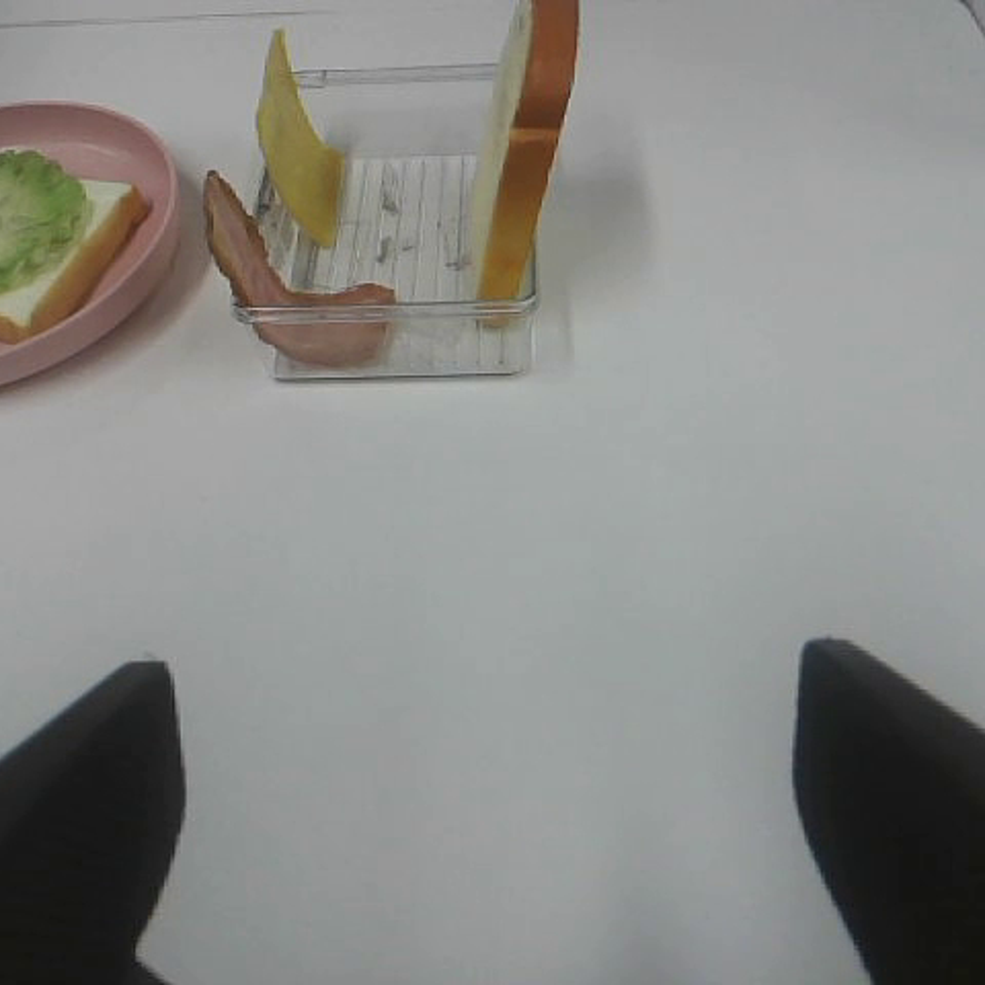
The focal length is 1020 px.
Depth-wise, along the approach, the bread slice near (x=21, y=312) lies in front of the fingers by 38 centimeters.
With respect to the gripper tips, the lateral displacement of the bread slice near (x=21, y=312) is 20 centimeters to the left.
